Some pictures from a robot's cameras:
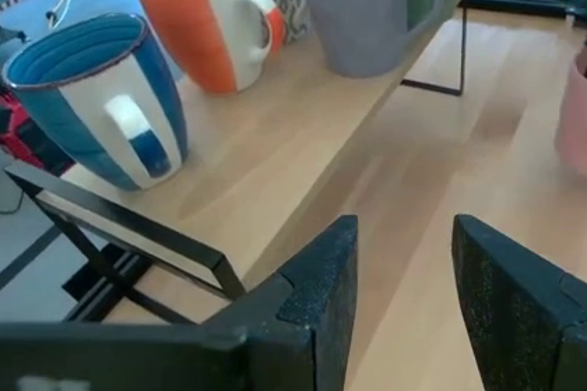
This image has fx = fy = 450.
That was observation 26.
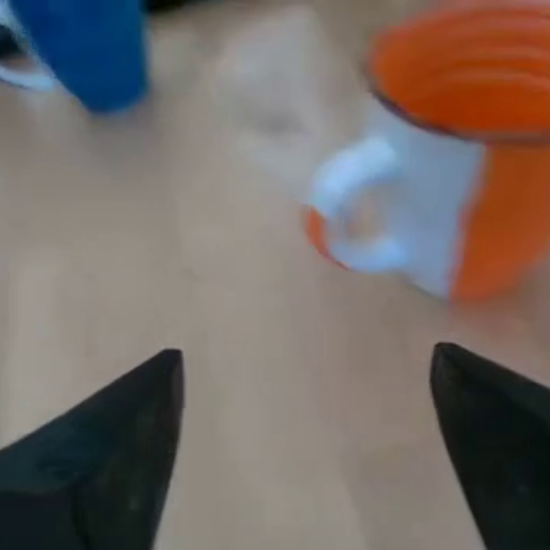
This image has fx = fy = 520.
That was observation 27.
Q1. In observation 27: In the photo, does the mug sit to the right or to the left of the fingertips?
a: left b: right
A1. b

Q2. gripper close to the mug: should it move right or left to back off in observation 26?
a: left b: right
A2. b

